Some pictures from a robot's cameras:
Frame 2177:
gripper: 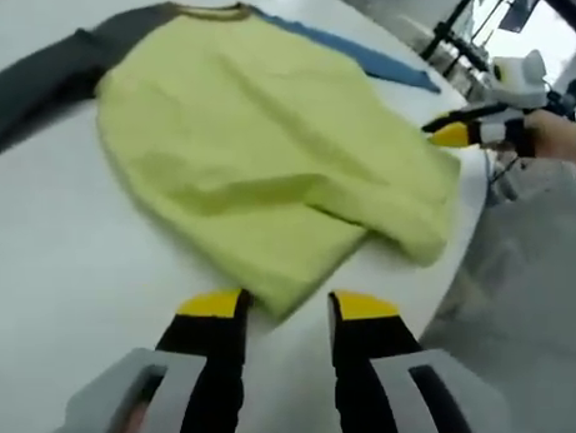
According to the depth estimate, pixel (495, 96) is 0.238 metres from the camera.
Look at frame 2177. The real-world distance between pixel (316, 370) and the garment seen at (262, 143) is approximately 0.146 metres.
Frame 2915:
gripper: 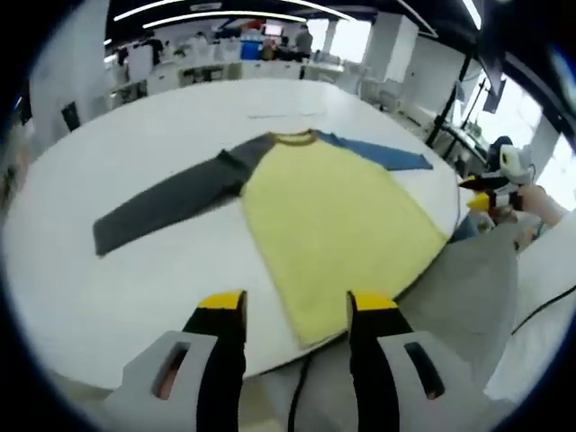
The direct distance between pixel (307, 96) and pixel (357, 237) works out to 0.772 metres.
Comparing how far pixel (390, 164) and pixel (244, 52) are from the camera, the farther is pixel (244, 52).
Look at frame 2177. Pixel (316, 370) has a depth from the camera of 0.122 metres.
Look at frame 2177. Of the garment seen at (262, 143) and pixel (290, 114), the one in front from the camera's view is the garment seen at (262, 143).
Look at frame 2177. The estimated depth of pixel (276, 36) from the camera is 0.294 metres.
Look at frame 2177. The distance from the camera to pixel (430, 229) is 0.189 metres.
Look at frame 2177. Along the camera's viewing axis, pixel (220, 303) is 0.095 metres out.
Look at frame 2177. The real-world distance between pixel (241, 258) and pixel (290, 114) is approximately 0.131 metres.
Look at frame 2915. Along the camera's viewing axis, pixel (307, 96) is 0.790 metres out.
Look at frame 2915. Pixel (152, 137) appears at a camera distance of 0.400 metres.
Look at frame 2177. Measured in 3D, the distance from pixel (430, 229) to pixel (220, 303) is 0.168 metres.
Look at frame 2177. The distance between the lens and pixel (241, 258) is 0.127 metres.
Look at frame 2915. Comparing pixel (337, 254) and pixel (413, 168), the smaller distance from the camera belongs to pixel (337, 254).
